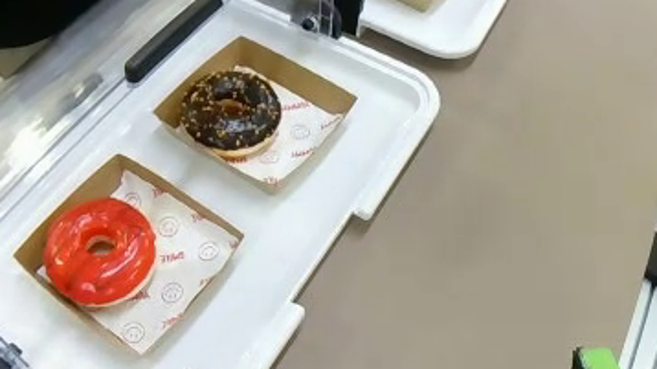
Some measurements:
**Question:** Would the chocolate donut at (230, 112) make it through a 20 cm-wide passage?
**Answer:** yes

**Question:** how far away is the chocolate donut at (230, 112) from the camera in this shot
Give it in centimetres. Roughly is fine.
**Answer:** 59 cm

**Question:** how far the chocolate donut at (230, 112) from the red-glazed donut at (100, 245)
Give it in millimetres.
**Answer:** 170 mm

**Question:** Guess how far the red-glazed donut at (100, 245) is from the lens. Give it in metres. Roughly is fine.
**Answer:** 0.51 m

